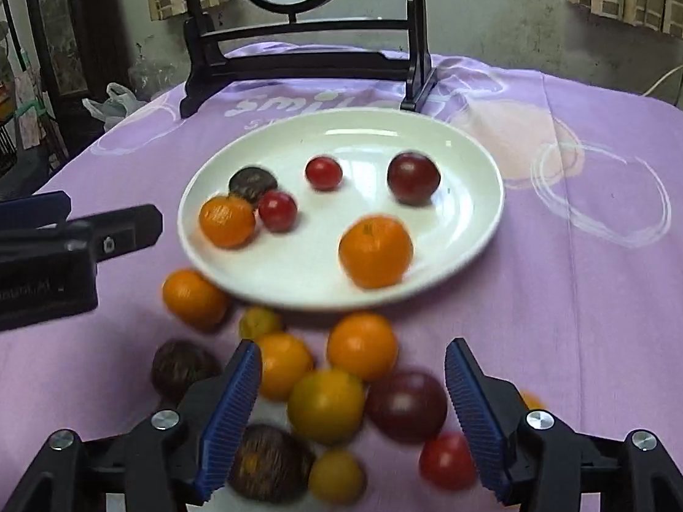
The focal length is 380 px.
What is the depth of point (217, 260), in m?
0.260
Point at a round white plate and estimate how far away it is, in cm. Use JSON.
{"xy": [285, 271], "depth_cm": 25.8}
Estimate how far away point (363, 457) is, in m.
0.172
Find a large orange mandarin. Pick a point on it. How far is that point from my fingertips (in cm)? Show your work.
Where the fingertips would meet: at (358, 354), depth ≈ 12.9 cm
Large orange mandarin: at (374, 248), depth ≈ 22.2 cm
Forward = object depth − fingertip depth = 22.2 − 12.9 = 9.3 cm
Right of the fingertips ≈ 1.1 cm
Down from the fingertips ≈ -3.7 cm
Straight-line distance = √(forward² + right² + down²) = √(9.3² + 1.1² + (-3.7)²) = 10.1 cm
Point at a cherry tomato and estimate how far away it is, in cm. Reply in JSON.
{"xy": [446, 461], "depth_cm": 14.8}
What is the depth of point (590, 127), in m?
0.359
